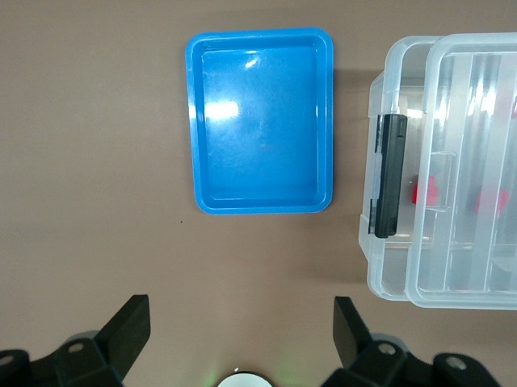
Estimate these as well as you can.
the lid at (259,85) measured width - 10 inches.
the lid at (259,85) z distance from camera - 23 inches.
